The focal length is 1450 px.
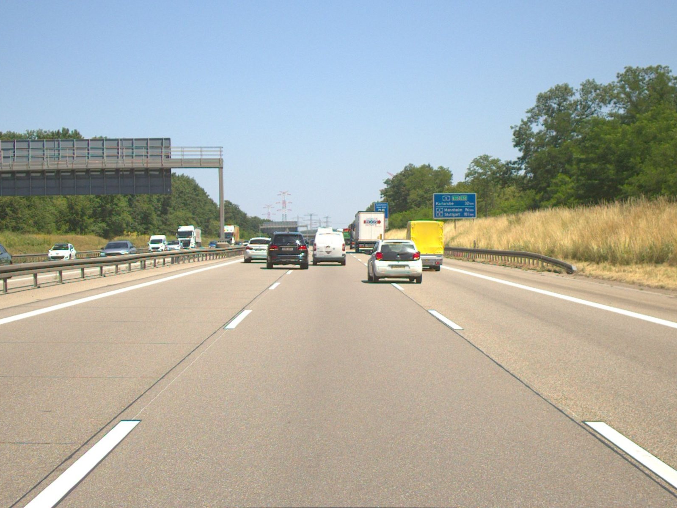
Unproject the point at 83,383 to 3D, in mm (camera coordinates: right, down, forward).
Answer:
(-2538, 1287, 14472)

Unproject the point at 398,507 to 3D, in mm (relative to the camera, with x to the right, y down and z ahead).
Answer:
(330, 1390, 8009)

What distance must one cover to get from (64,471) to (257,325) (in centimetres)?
1460

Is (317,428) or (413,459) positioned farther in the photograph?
(317,428)

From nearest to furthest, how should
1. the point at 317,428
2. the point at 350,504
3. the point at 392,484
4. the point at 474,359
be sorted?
the point at 350,504 → the point at 392,484 → the point at 317,428 → the point at 474,359

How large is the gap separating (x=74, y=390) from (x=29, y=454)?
397 centimetres

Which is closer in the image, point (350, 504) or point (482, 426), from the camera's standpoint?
point (350, 504)

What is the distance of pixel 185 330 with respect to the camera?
2250 centimetres

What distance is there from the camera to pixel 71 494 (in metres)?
8.42

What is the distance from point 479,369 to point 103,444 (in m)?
6.91

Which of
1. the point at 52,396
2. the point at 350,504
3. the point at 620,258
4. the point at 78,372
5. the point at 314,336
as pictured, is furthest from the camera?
the point at 620,258

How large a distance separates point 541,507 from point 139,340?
12.7 m

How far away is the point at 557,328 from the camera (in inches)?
925

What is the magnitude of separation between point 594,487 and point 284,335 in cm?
1296

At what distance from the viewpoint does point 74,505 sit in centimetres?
812

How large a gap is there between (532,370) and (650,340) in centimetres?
532

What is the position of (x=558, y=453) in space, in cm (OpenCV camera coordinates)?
(153, 137, 1007)

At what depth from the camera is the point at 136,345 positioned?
19562mm

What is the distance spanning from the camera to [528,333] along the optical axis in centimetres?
2204

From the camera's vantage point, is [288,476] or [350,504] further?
[288,476]

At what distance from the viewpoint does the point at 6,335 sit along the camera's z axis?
20.9 metres

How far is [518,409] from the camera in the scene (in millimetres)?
12537

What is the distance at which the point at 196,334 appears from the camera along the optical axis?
21439 mm
